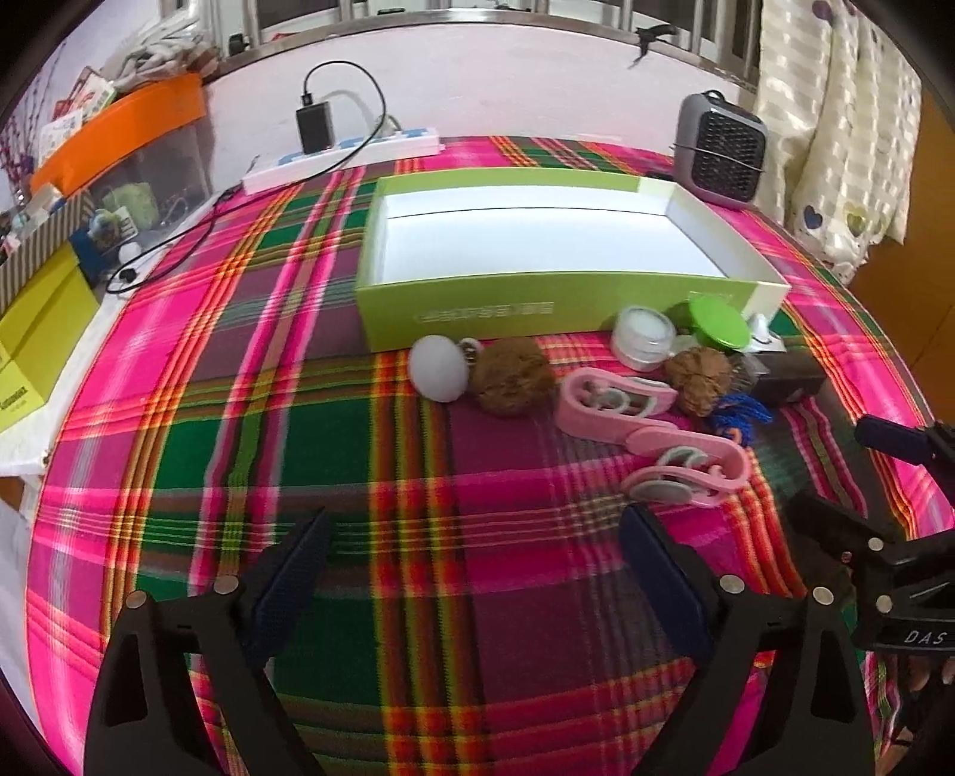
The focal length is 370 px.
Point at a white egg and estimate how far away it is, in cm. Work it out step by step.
Position in the image: (436, 362)
Edge pixels: (435, 401), (441, 336)
Size in pixels = √((441 − 435)² + (401 − 336)²) = 65 px
True size ≈ 2.4 cm
Distance from the camera = focal length × true size / size in pixels = 370 × 2.4 / 65 = 13.7 cm
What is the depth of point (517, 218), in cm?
24.2
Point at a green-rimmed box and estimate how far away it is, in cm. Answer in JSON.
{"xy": [485, 252], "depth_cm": 21.2}
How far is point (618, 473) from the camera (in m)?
0.126
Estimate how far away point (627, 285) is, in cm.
14.9
